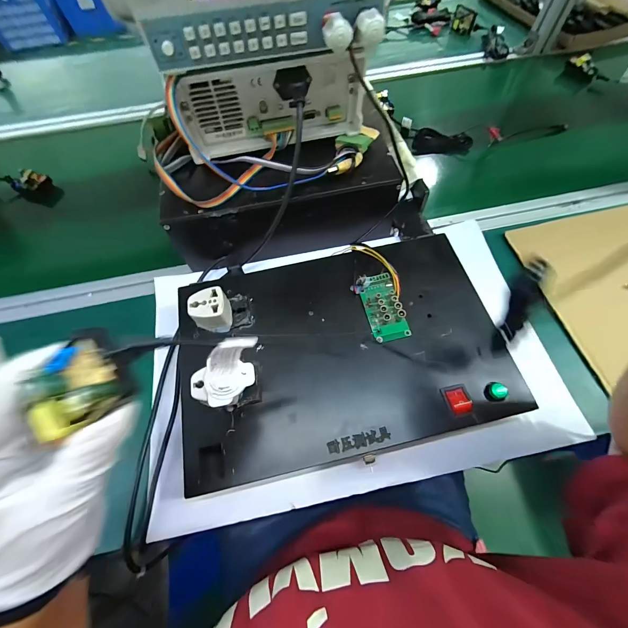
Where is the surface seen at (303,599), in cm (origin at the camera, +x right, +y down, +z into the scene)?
(-0.8, 22.0, 23.3)

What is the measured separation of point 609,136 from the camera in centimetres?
58.3

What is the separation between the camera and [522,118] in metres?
0.776

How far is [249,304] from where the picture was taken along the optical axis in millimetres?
355

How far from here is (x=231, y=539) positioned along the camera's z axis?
1.518ft

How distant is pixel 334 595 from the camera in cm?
23.5

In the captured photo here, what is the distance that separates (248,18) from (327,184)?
6.29 inches

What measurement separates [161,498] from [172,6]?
17.57 inches

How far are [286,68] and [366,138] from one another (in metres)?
0.119

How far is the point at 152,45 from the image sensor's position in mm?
253

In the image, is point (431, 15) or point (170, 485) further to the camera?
point (431, 15)

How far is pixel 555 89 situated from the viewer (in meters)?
0.712

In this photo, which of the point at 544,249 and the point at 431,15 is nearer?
the point at 544,249

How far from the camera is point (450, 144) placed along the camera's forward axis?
1.835 ft

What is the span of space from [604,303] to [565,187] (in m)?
0.501

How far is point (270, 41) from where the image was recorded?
0.269 metres

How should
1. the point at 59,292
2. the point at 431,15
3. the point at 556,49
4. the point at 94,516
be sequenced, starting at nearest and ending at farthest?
the point at 94,516 < the point at 59,292 < the point at 556,49 < the point at 431,15

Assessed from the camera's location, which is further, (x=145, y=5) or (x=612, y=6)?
(x=612, y=6)

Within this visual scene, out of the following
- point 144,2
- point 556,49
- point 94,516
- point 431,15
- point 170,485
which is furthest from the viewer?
point 431,15

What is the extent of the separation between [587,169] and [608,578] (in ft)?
2.465

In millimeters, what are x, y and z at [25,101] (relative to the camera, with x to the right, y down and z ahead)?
(-726, -536, 760)

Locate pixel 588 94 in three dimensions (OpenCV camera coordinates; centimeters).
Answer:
(64.3, -51.6, 70.3)

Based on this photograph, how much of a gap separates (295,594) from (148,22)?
0.468 metres
